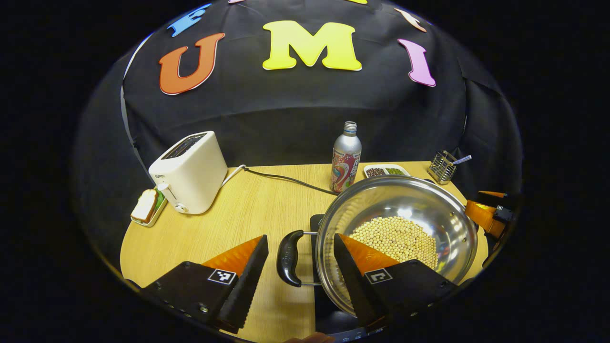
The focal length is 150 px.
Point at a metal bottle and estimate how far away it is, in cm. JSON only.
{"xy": [346, 157], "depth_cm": 30.4}
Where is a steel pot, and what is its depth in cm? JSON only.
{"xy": [405, 200], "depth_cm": 22.2}
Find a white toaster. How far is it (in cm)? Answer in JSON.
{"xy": [190, 171], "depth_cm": 26.3}
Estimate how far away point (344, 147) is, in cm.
29.6
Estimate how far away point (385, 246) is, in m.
0.182
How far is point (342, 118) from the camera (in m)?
0.518
